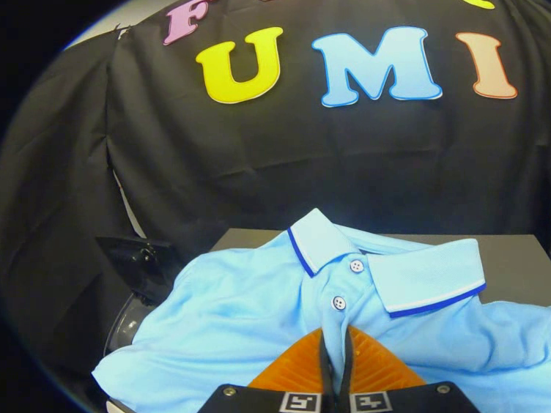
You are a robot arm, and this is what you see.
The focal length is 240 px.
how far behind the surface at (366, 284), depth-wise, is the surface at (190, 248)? 87.0 centimetres
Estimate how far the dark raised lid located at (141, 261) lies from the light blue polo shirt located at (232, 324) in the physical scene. 34.7 centimetres
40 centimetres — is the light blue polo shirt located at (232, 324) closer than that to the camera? yes
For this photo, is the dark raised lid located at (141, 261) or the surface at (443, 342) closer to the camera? the surface at (443, 342)
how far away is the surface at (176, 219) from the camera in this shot 96.4 centimetres
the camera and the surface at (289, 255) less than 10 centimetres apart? no
